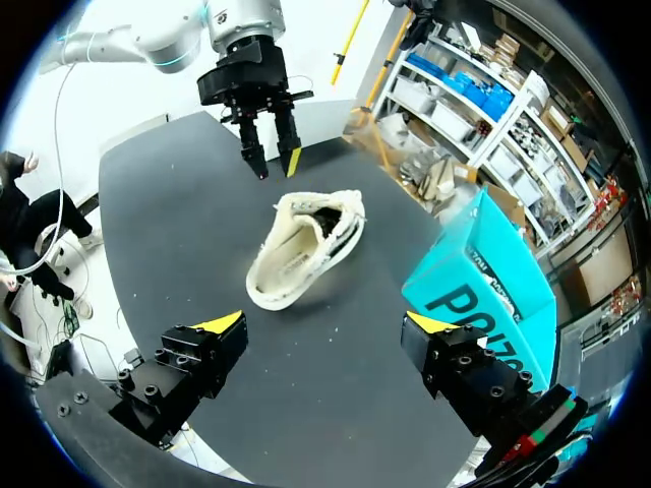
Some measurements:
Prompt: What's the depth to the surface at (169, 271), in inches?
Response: 10.6 in

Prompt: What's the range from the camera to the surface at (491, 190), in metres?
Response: 1.273 m

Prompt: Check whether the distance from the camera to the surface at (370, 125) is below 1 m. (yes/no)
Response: No

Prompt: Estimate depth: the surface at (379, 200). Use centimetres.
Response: 50.2 cm

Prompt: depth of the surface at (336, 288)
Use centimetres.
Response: 34.4 cm

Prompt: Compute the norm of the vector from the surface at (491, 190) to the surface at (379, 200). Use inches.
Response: 55.9 in

